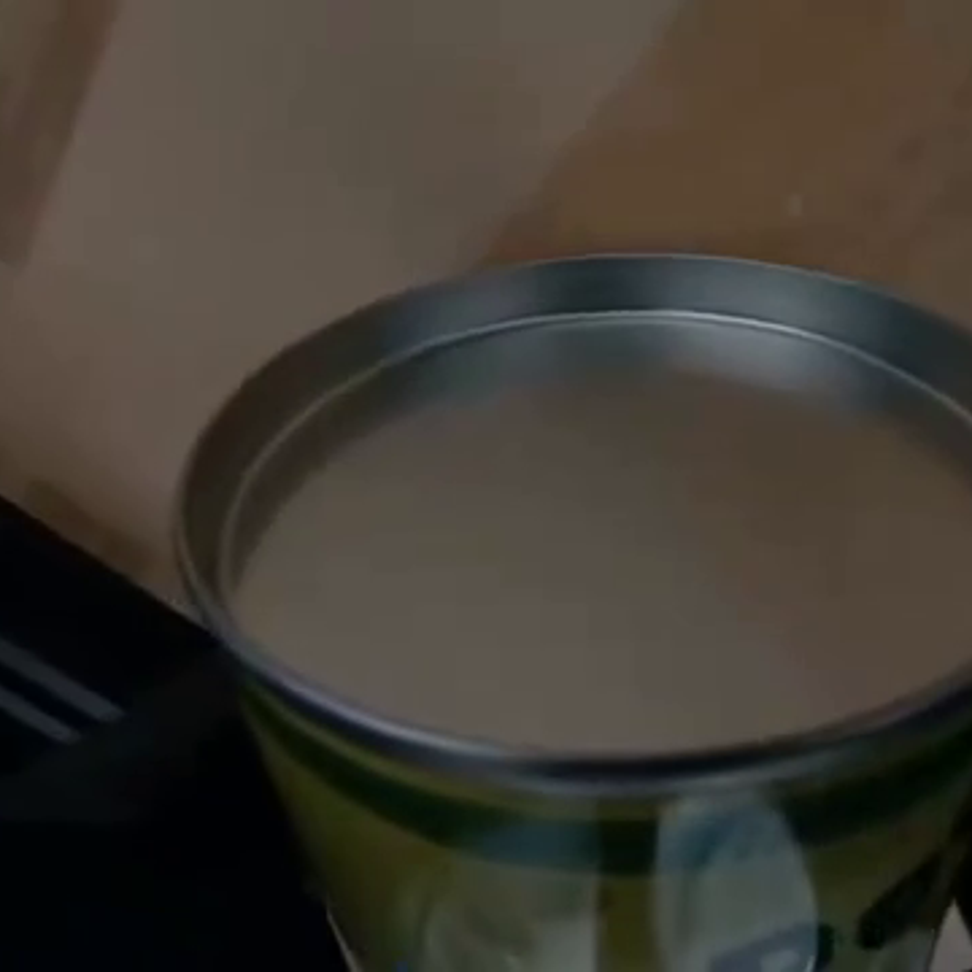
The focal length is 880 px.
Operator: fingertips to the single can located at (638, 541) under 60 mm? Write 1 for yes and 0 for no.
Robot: 1
